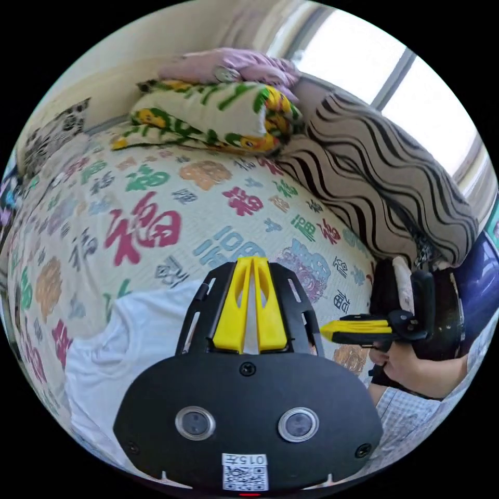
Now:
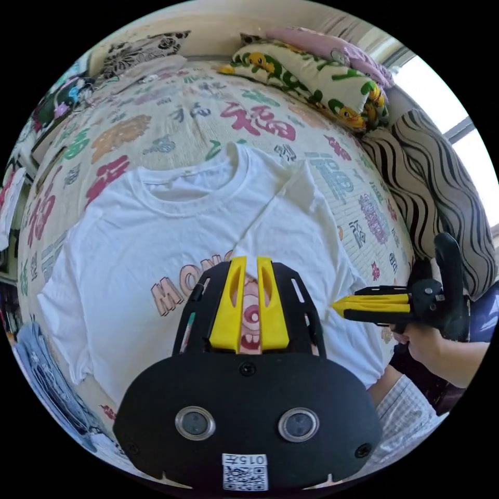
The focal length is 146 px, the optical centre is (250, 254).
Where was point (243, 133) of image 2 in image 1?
[125, 267]
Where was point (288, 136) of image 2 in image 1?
[171, 239]
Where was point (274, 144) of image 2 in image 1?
[155, 267]
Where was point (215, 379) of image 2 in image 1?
on the gripper
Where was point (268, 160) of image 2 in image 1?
[153, 297]
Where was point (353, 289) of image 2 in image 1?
hidden
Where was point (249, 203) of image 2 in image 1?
[151, 357]
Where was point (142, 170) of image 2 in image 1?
[77, 341]
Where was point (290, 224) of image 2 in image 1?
hidden
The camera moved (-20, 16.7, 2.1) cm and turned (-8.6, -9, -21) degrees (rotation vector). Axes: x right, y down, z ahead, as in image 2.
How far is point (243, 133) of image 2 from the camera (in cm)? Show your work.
Same point in image 1: (125, 267)
Lens distortion: too large to triangulate
Estimated depth ≈ 25.9 cm
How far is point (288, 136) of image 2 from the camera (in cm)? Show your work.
Same point in image 1: (171, 239)
Lens distortion: too large to triangulate
Estimated depth ≈ 30.1 cm
